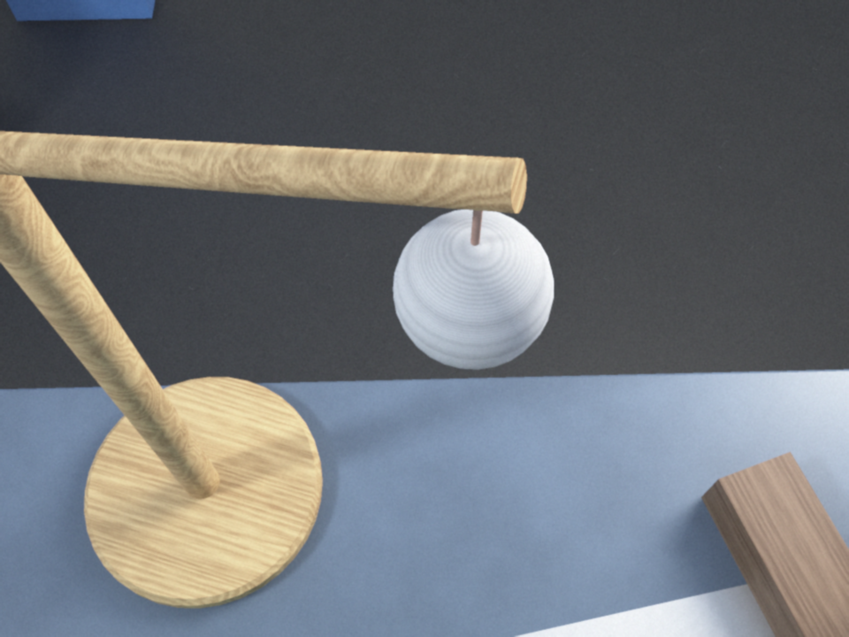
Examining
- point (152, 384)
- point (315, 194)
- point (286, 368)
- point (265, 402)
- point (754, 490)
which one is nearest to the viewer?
point (315, 194)

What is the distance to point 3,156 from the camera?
0.719 feet

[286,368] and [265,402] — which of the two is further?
[286,368]

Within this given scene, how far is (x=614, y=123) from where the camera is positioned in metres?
1.667

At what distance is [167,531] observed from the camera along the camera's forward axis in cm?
47.1

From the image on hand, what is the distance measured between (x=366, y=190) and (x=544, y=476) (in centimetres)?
34.8

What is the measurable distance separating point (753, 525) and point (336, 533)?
0.736ft

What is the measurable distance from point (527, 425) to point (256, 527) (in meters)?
0.167

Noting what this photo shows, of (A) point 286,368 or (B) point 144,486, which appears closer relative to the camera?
(B) point 144,486

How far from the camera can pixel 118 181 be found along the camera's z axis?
0.211 metres

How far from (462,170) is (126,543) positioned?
0.371m

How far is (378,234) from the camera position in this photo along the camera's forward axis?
1.545m

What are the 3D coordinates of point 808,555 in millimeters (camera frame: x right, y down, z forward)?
(198, 122, 446)

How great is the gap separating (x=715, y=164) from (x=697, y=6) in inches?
16.43

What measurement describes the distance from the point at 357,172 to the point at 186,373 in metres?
1.293

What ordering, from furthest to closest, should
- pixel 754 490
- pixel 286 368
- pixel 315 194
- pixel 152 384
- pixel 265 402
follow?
pixel 286 368 > pixel 265 402 > pixel 754 490 > pixel 152 384 > pixel 315 194

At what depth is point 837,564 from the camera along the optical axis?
44.4 centimetres

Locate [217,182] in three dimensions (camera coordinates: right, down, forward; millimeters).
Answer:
(-47, -31, 198)

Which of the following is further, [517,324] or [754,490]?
[754,490]

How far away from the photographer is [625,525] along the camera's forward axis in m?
0.487

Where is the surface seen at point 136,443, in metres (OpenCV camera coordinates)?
(-0.165, 0.072, 0.495)

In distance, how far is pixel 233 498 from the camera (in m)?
0.480

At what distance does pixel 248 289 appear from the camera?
1491 mm
